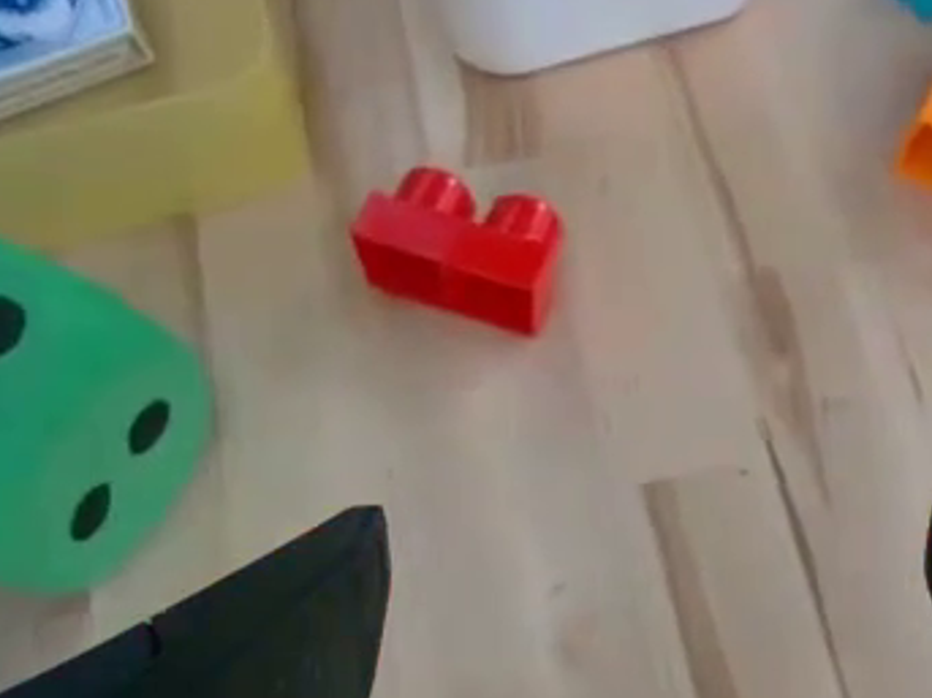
1. Gripper needs to face the red two-stud brick. What's the shift across and up/down? Say it as you would aloud.
Left by five centimetres / up by zero centimetres
2. From the camera, how far is the red two-stud brick? Say it as you would aloud.
Twenty-eight centimetres
